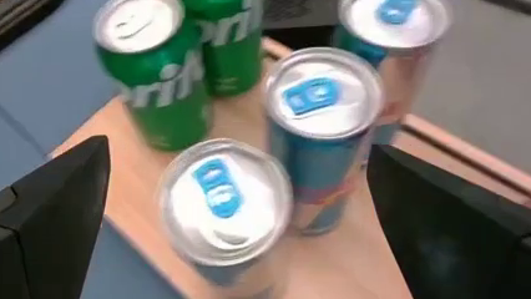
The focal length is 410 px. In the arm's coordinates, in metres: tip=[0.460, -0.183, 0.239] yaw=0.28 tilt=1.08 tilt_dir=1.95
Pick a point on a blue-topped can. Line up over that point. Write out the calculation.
Blue-topped can: pixel (221, 202)
Where the gripper would land: (261, 230)
Offset right in the image: about -0.014 m
Offset up in the image: about 0.011 m
Image right, in the arm's axes = (cos(yaw), sin(yaw)) = (cos(0.28), sin(0.28)) = (0.961, 0.276)
Image up, in the arm's axes = (-sin(yaw), cos(yaw)) = (-0.276, 0.961)
Move = offset right * image right + offset up * image up = -0.014 * (0.961, 0.276) + 0.011 * (-0.276, 0.961) = (-0.016, 0.007) m
Goal = tip + move = (0.460, -0.183) + (-0.016, 0.007) = (0.444, -0.176) m
Length of the move = sqrt((-0.016)^2 + 0.007^2) = 0.017 m
Lined up before moving (within 0.02 m)? 0.017 < 0.02, so yes
